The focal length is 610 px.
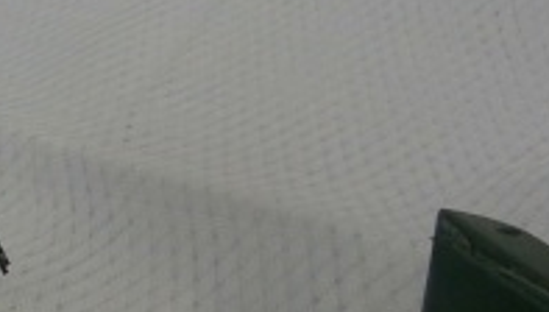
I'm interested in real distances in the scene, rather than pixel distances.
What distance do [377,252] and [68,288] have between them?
96 mm

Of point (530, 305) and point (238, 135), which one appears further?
point (238, 135)

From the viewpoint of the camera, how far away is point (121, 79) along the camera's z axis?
23.8 centimetres

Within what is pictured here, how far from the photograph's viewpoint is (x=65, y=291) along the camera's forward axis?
0.569 ft

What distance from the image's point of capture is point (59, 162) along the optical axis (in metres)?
0.20

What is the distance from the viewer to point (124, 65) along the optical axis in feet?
0.80

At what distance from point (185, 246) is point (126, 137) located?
5.3 cm

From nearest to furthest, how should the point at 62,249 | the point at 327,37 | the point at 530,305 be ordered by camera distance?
the point at 530,305 < the point at 62,249 < the point at 327,37

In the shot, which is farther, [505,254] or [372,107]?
[372,107]

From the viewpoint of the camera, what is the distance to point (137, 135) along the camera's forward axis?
21.8cm

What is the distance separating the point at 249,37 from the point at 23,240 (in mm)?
127

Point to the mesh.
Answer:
(288, 59)

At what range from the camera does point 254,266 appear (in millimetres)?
185

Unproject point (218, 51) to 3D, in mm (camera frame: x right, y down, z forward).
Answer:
(-24, -42, 253)

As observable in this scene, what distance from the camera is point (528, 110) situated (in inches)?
9.55

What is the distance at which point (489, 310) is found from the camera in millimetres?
86

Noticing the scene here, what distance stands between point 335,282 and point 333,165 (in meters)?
0.05

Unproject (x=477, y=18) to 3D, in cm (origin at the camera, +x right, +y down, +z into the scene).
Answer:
(8.0, -5.5, 27.2)
